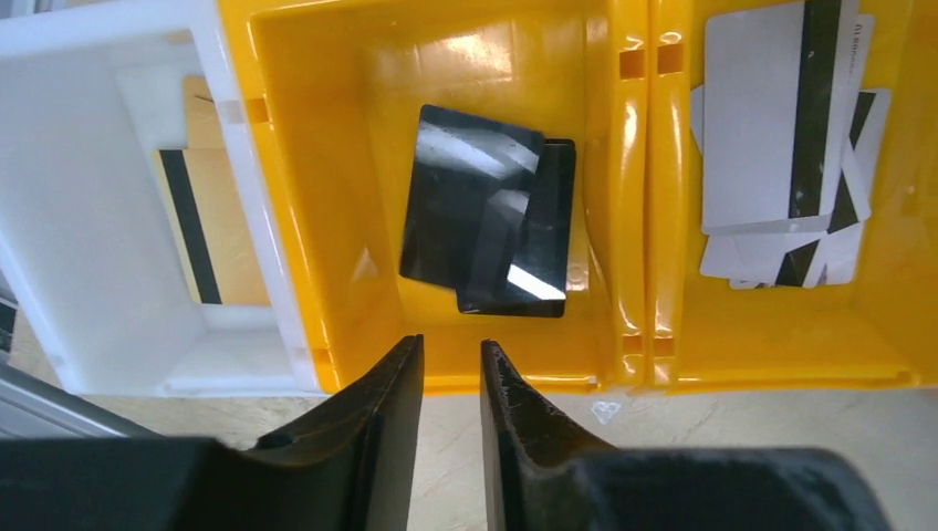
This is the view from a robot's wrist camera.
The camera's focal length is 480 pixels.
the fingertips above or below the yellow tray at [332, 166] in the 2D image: below
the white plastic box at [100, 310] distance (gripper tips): 17.3 cm
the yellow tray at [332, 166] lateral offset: 4.7 cm to the left
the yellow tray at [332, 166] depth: 18.1 cm
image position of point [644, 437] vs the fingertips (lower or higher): lower
